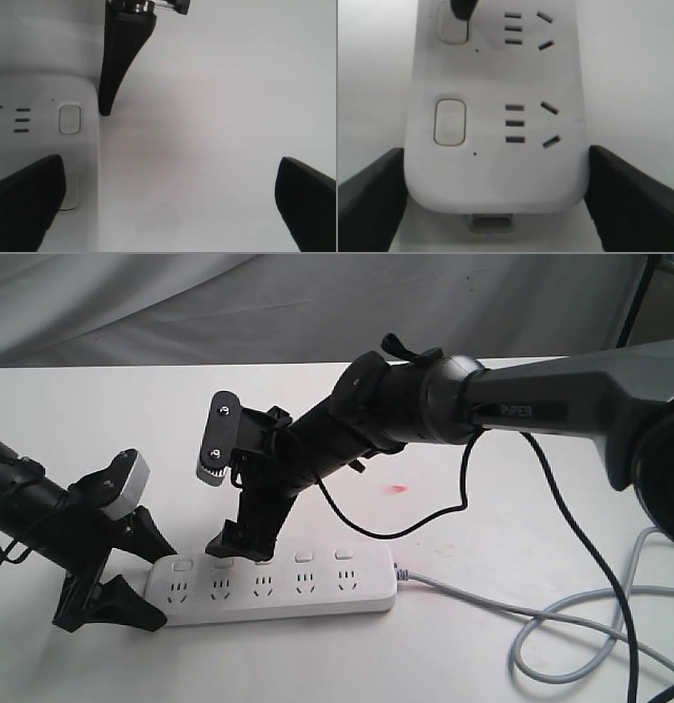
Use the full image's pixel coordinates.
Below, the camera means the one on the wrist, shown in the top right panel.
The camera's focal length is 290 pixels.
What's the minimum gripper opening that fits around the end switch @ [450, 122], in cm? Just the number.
1.1
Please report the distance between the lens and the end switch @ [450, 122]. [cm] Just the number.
10.7
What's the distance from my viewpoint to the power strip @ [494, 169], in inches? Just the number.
4.1
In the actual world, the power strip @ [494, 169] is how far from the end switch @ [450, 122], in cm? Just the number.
2.4
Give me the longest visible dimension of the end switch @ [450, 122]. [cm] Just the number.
1.7
